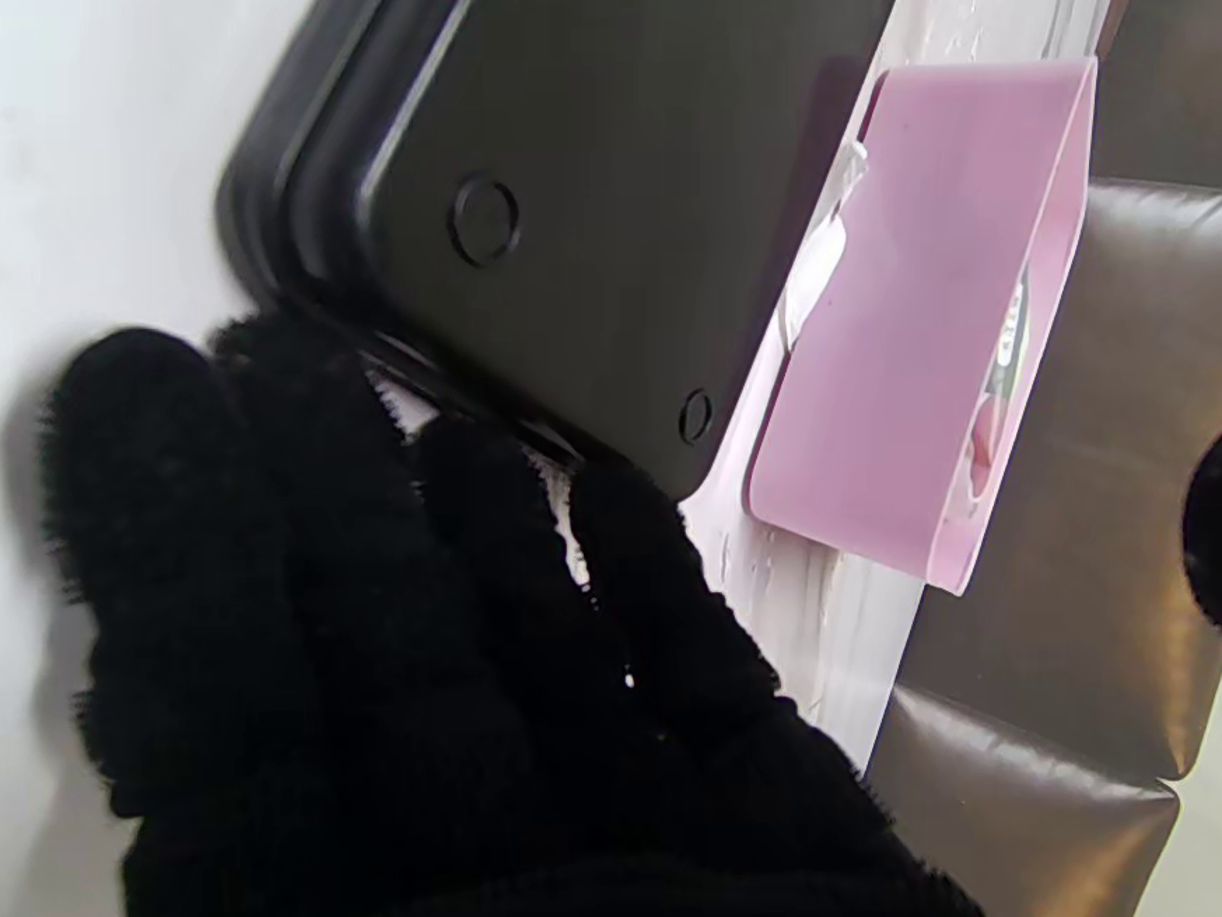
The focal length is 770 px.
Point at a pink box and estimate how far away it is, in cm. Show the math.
Position in the image: (876, 473)
Opposite edges: (852, 550), (1009, 65)
Apparent size = sqrt((1009 - 852)^2 + (550 - 65)^2) = 510 px
Actual size ≈ 15.2 cm
Distance from the camera = focal length * actual size / apparent size = 770 * 15.2 / 510 = 22.9 cm
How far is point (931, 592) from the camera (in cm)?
55.4
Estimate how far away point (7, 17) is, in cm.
7.5
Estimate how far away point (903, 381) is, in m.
0.22
